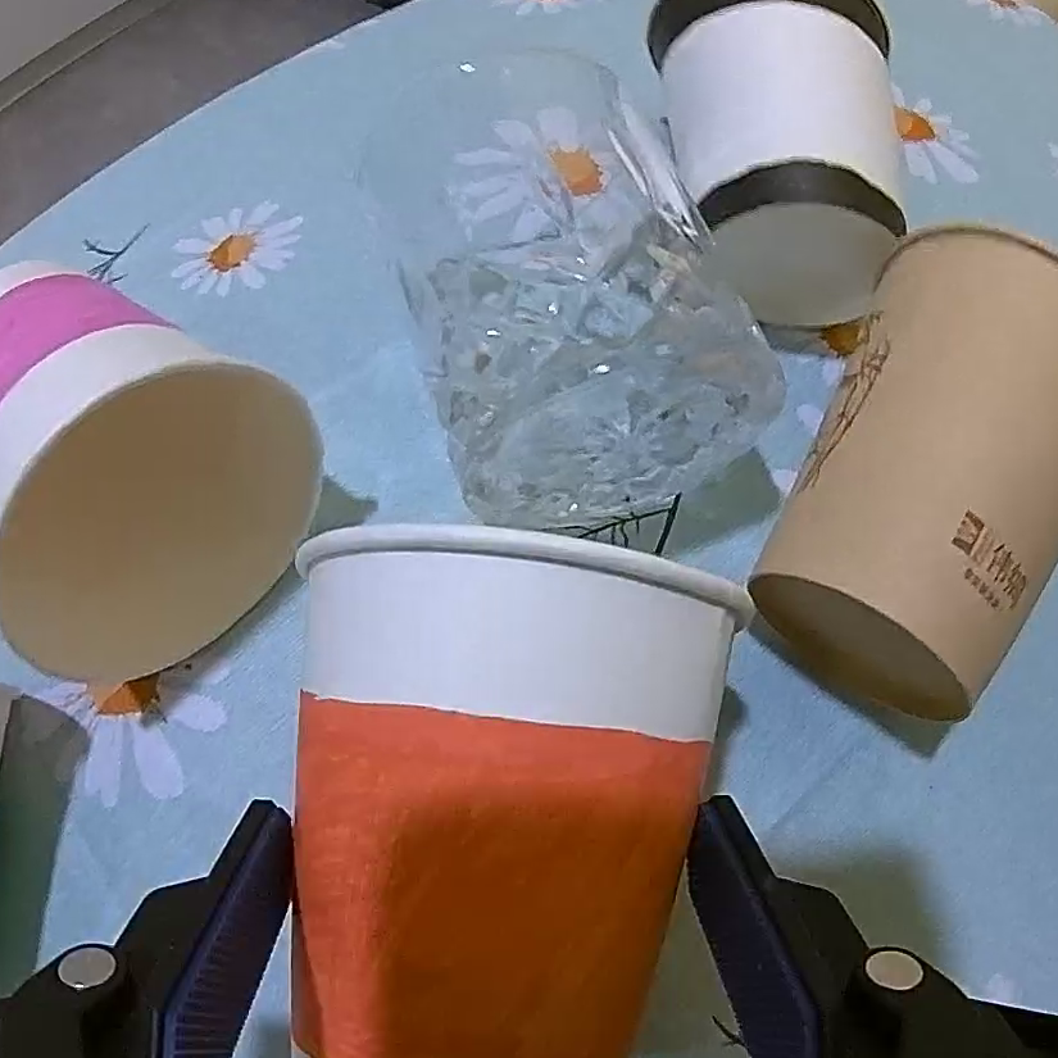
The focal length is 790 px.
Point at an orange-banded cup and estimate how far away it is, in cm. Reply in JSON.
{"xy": [509, 699], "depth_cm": 9.5}
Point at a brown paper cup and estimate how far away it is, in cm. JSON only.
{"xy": [994, 381], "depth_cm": 11.7}
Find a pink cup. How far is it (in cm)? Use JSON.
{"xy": [140, 473], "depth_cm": 12.8}
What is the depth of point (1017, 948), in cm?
14.2
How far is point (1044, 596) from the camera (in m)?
0.165
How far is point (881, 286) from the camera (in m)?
0.145
